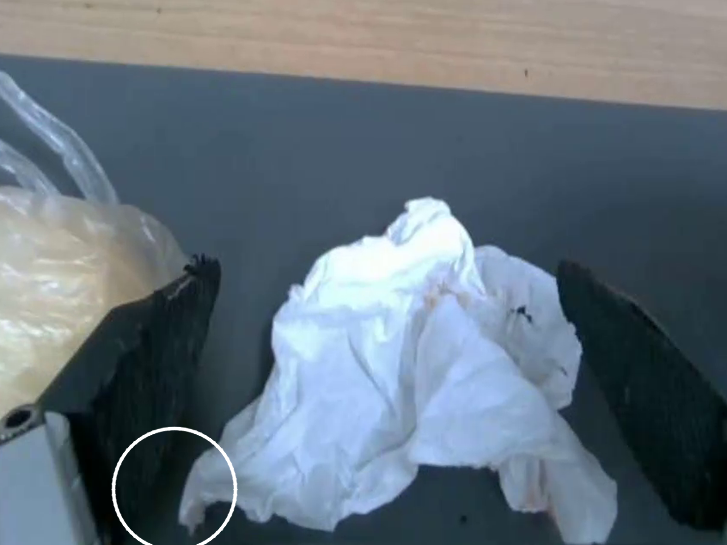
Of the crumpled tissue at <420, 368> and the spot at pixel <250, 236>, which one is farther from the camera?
The spot at pixel <250, 236>
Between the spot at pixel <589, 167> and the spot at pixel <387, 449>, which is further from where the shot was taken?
The spot at pixel <589, 167>
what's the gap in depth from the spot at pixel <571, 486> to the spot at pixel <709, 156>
10.6 centimetres
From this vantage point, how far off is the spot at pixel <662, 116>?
22.3 centimetres
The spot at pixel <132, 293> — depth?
10.4 centimetres
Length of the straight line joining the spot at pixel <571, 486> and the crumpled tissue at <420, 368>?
4.4 centimetres
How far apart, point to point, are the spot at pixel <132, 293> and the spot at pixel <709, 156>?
26.2 centimetres
